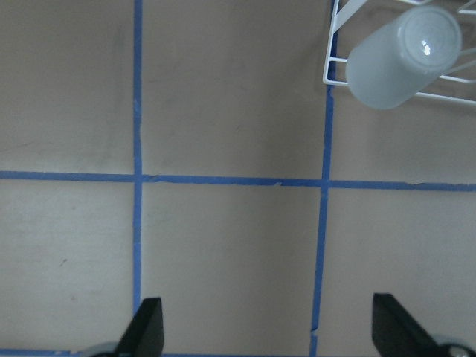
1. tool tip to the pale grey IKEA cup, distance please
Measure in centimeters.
22.8
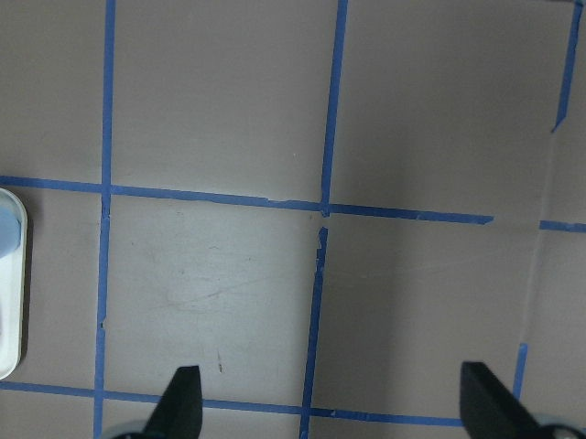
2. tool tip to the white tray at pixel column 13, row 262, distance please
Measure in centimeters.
44.2
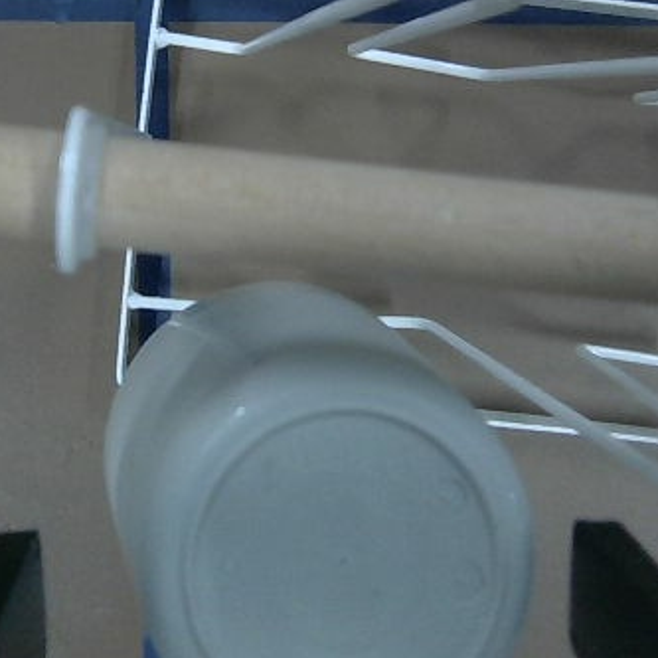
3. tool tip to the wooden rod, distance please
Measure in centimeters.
8.3
